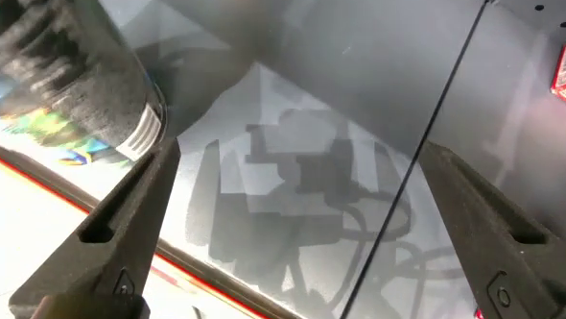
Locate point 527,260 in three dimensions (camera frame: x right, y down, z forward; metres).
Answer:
(0.055, 0.023, 0.070)

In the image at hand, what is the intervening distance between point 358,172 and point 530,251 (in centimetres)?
15.1

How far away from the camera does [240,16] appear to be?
0.232 meters

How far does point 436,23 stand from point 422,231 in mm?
165

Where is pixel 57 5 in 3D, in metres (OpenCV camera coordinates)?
(-0.059, -0.040, 0.080)

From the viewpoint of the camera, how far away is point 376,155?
0.230 metres

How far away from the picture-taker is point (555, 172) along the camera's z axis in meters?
0.248

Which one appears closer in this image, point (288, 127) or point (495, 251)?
point (495, 251)

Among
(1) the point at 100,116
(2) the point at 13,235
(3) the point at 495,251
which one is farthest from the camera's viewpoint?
(2) the point at 13,235

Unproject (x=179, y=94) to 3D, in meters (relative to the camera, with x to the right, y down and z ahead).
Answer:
(-0.070, -0.044, 0.210)

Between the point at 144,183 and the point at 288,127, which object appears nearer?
the point at 144,183

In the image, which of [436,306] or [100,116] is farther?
[436,306]

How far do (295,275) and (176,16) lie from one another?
19.5cm

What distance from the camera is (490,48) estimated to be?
0.260 metres

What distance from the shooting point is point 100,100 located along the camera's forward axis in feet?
0.387

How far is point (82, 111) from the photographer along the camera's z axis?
114 mm

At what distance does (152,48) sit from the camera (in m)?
0.213

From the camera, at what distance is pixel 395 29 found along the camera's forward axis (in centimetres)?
24.7

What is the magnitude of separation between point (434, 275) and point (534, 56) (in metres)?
0.205

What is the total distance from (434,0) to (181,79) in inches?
8.29

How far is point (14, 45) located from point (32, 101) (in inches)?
0.94

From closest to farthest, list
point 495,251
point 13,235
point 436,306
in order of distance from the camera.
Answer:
1. point 495,251
2. point 13,235
3. point 436,306

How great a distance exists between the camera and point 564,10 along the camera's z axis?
0.254 meters
